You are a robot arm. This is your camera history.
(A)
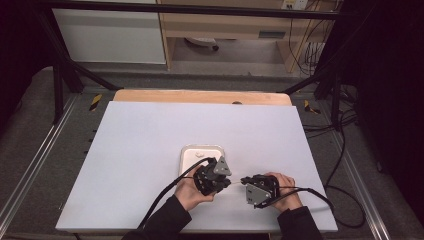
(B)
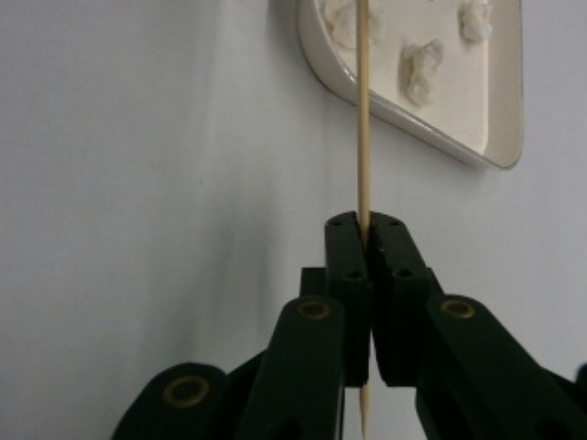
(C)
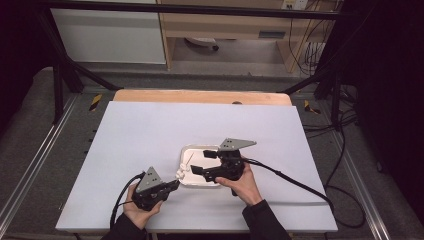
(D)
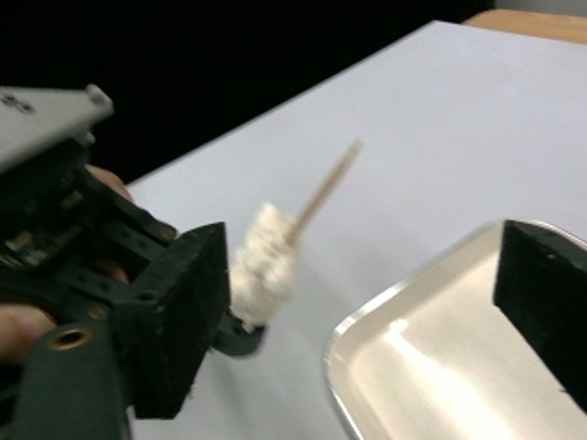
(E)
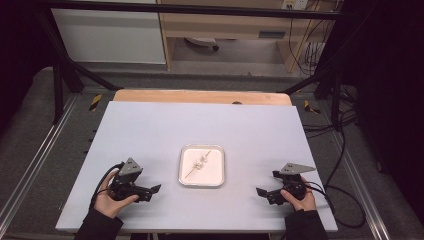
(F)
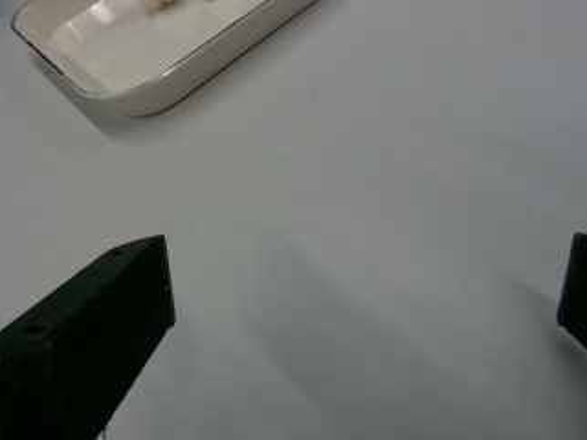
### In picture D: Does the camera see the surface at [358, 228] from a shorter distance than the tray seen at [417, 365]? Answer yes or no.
No

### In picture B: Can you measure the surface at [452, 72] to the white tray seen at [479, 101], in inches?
They're about 1.1 inches apart.

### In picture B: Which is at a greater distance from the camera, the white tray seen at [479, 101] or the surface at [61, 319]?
The white tray seen at [479, 101] is the more distant one.

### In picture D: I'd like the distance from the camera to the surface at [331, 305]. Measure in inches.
I'd estimate 9.8 inches.

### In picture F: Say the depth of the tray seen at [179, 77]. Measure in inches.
I'd say 6.9 inches.

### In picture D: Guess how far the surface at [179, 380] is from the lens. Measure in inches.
Around 2.9 inches.

